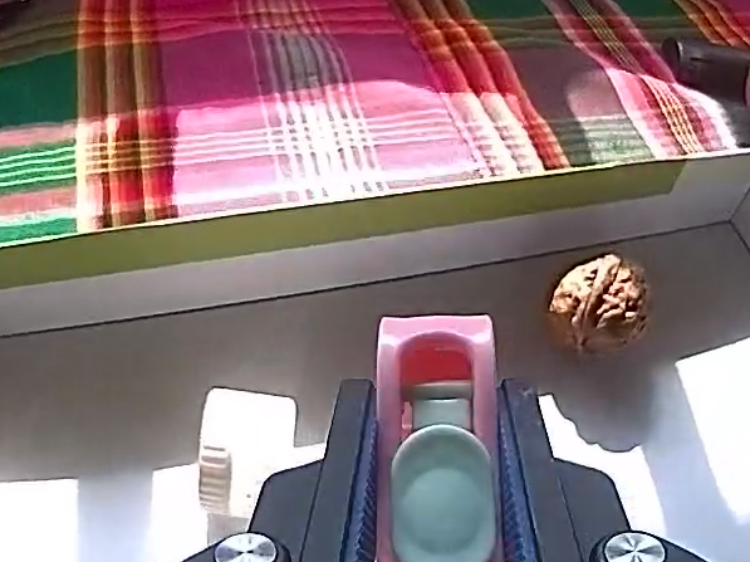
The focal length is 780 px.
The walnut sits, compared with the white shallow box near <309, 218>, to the right in the photo.
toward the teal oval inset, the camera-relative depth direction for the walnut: closer
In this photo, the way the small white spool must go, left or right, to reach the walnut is right.
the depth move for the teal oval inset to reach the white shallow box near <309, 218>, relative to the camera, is farther
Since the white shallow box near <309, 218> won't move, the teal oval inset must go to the left in the image to meet it.
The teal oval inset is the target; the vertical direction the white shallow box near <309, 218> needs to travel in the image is down.
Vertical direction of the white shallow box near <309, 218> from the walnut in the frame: up
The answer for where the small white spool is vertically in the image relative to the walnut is down.
